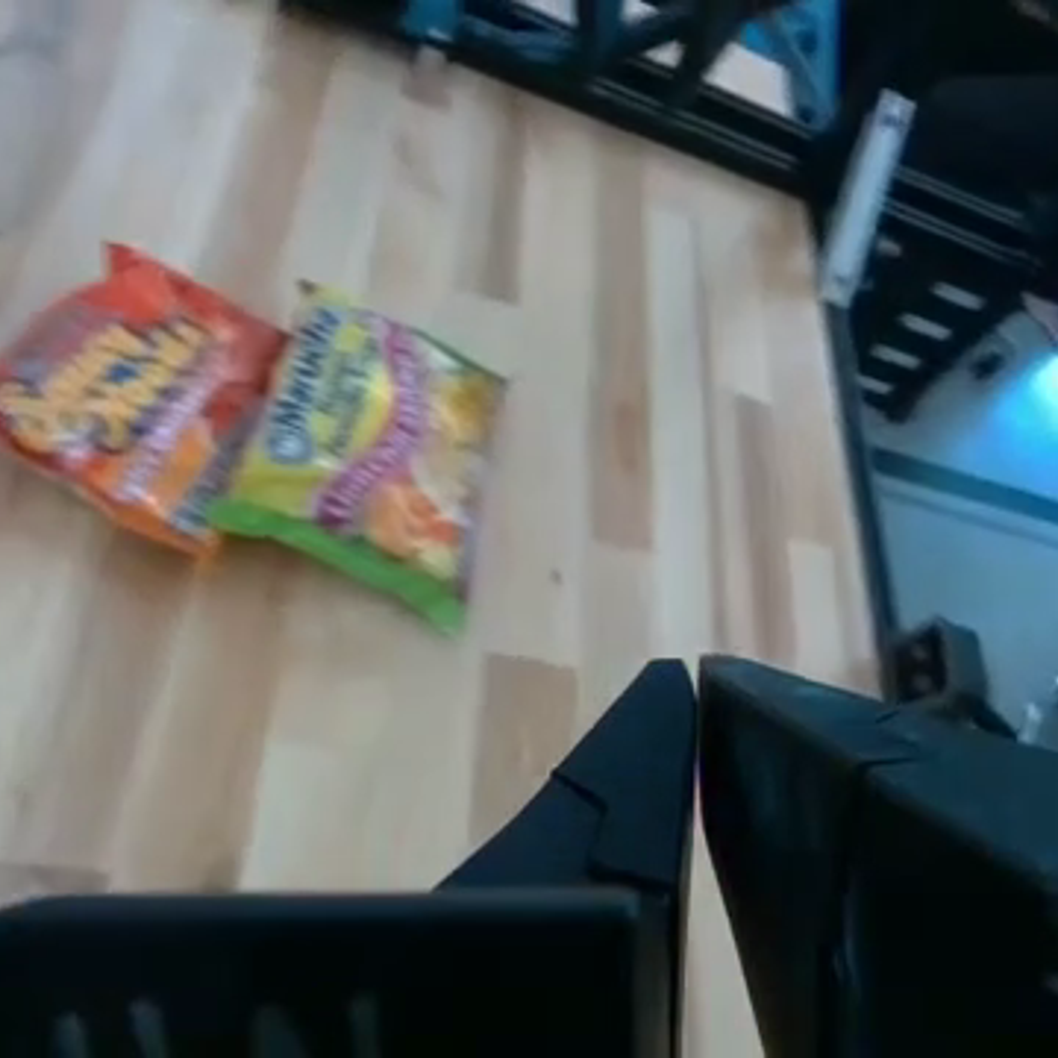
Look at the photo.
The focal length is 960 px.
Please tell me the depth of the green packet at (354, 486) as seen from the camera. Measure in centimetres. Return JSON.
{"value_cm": 40.7}
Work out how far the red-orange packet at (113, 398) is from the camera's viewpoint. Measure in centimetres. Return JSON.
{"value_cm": 38.8}
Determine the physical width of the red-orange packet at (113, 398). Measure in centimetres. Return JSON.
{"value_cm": 9.7}
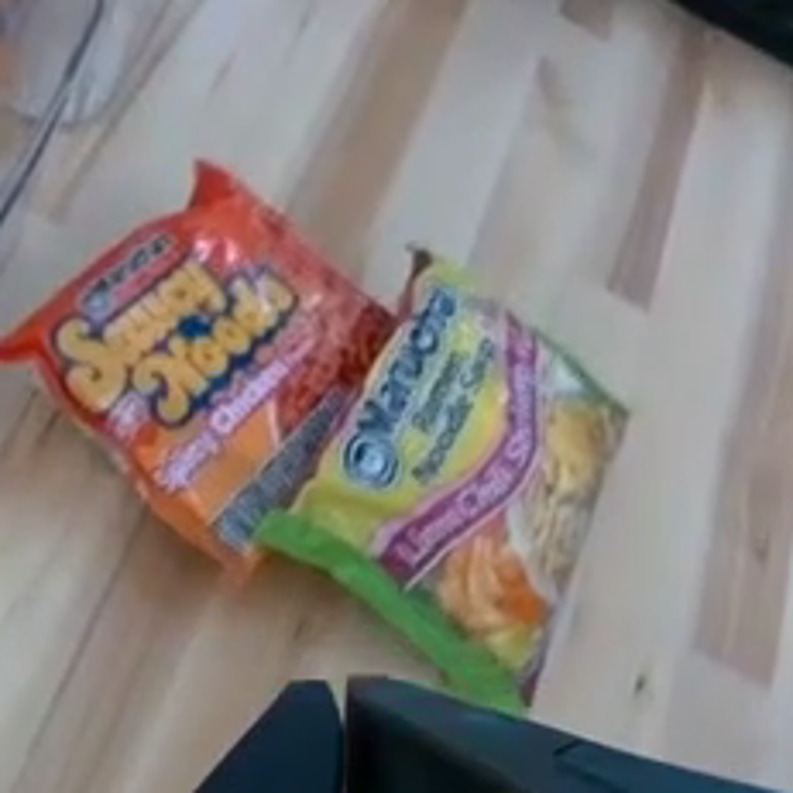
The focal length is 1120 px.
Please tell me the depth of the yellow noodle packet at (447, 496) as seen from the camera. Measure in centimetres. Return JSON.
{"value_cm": 37.5}
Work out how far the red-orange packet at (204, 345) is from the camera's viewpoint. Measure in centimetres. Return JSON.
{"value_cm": 37.9}
